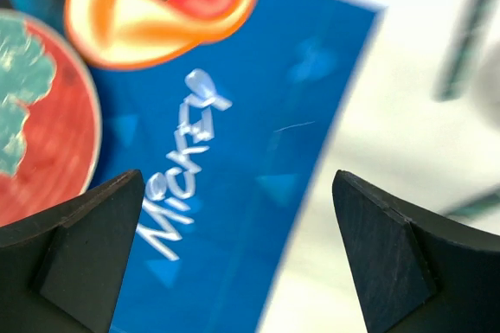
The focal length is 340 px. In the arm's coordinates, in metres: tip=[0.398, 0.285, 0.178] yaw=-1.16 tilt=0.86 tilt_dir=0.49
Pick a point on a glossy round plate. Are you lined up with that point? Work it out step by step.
Glossy round plate: pixel (32, 111)
Where the gripper would land if it went straight down: (256, 153)
Offset right in the image ≈ -0.216 m
Offset up in the image ≈ 0.041 m
Image right, in the arm's axes = (cos(yaw), sin(yaw)) = (cos(-1.16), sin(-1.16)) = (0.399, -0.917)
Image up, in the arm's axes = (-sin(yaw), cos(yaw)) = (0.917, 0.399)
Move = offset right × image right + offset up × image up = -0.216 × (0.399, -0.917) + 0.041 × (0.917, 0.399) = (-0.049, 0.214) m
Goal = tip + move = (0.398, 0.285) + (-0.049, 0.214) = (0.349, 0.499) m
Length of the move = √((-0.049)² + 0.214²) = 0.220 m
Lined up (within 0.02 m)? 0.220 ≥ 0.02, so no
